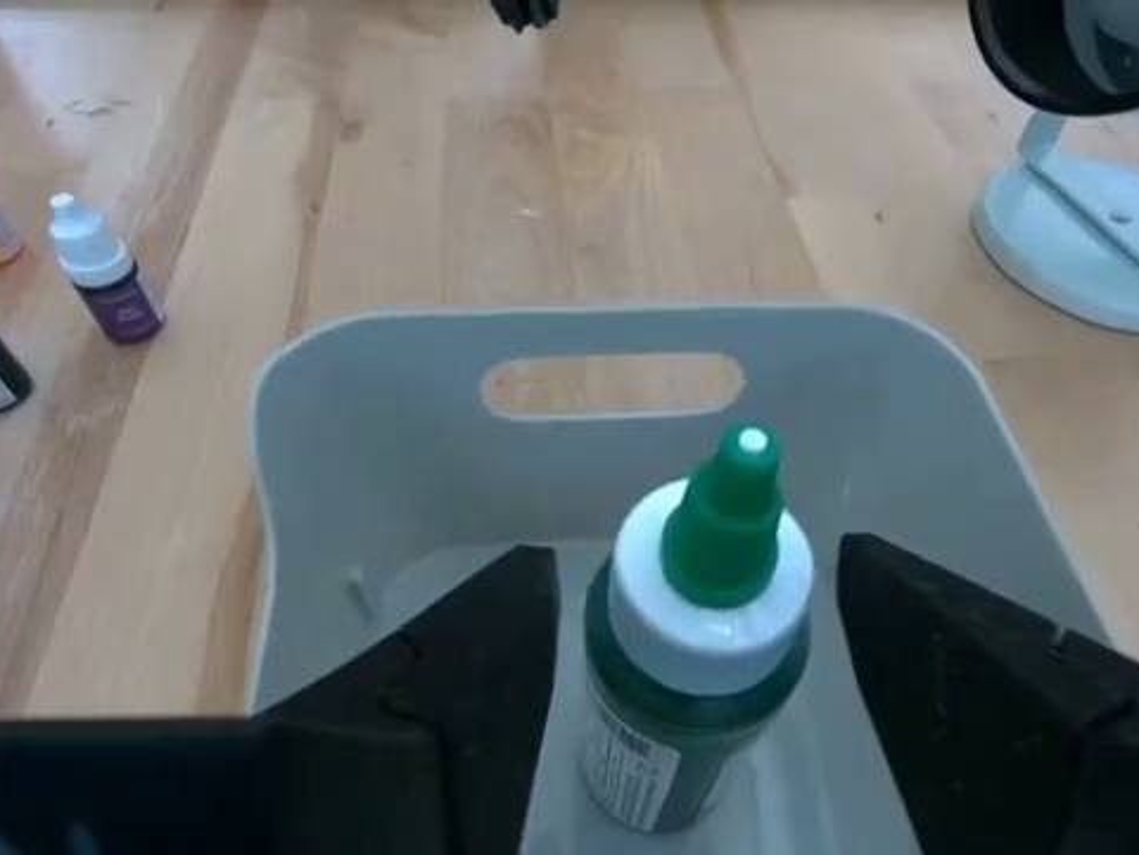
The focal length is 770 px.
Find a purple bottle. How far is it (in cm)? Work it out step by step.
Position in the image: (98, 264)
Edge pixels: (56, 195), (146, 340)
Size in pixels = √((146 − 56)² + (340 − 195)²) = 171 px
Actual size ≈ 4.9 cm
Distance = focal length × actual size ÷ size in pixels = 770 × 4.9 ÷ 171 = 22.1 cm
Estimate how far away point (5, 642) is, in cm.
18.6
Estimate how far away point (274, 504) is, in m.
0.145
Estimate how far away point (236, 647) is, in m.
0.189
